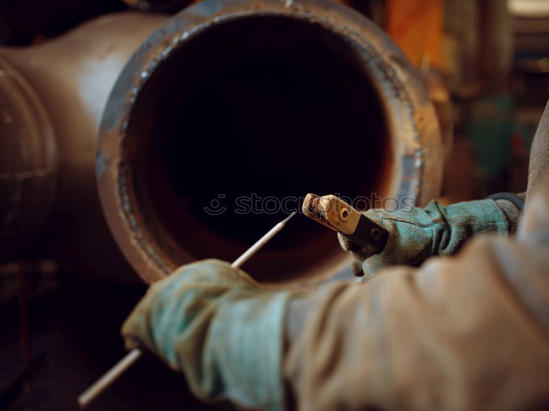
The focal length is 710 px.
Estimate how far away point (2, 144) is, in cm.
107.0
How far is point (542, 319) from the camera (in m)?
0.63
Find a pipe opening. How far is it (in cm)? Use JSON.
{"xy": [255, 141], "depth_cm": 136.3}
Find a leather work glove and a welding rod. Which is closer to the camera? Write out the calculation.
Leather work glove: pixel (427, 232), depth ~ 97.1 cm
Welding rod: pixel (138, 352), depth ~ 74.9 cm
Depths: 74.9 < 97.1
Closer: welding rod
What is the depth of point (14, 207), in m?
1.09
